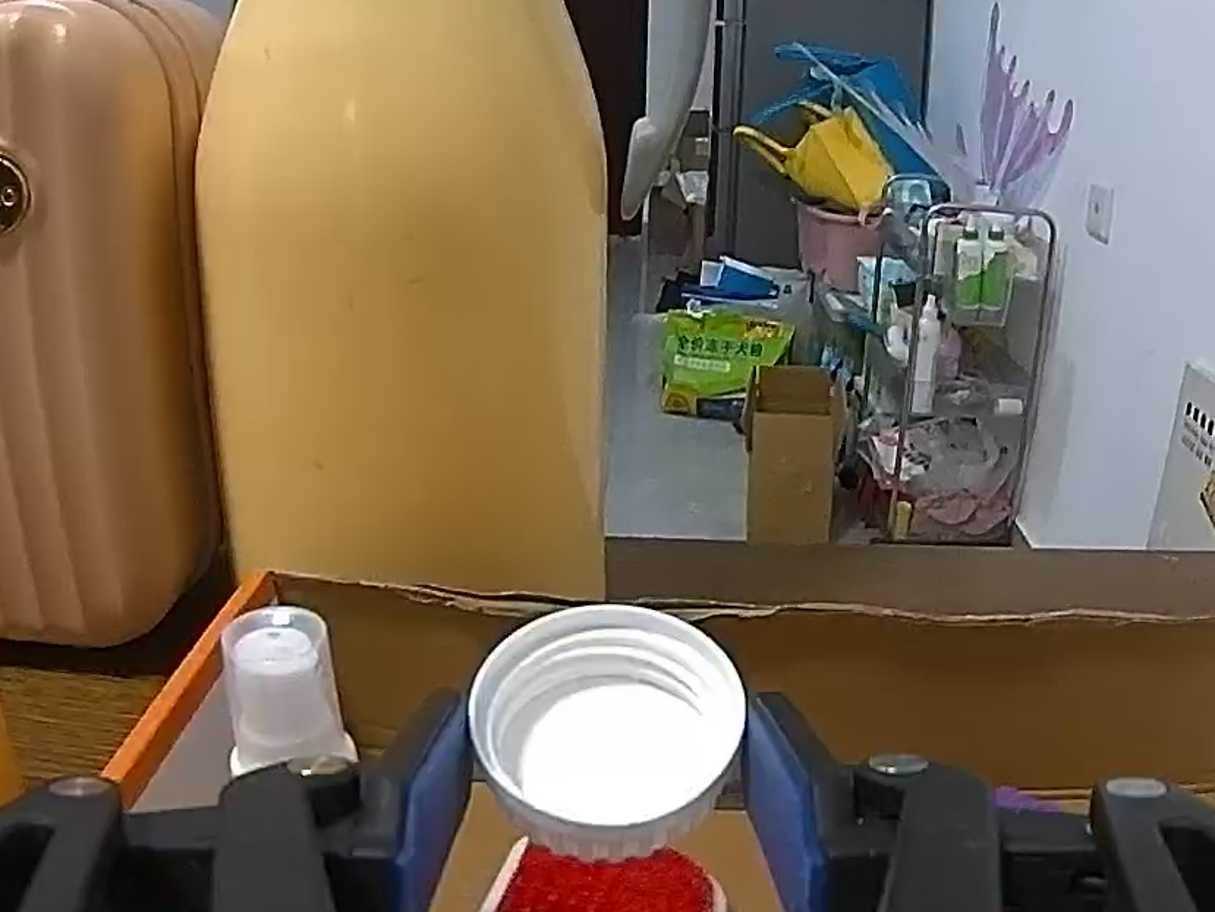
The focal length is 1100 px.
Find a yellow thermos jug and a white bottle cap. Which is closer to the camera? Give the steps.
Yellow thermos jug: pixel (399, 137), depth ≈ 30.3 cm
White bottle cap: pixel (277, 653), depth ≈ 16.3 cm
Comparison: 16.3 < 30.3
Closer: white bottle cap
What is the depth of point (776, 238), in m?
2.861
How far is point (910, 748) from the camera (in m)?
0.311
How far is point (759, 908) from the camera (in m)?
0.277
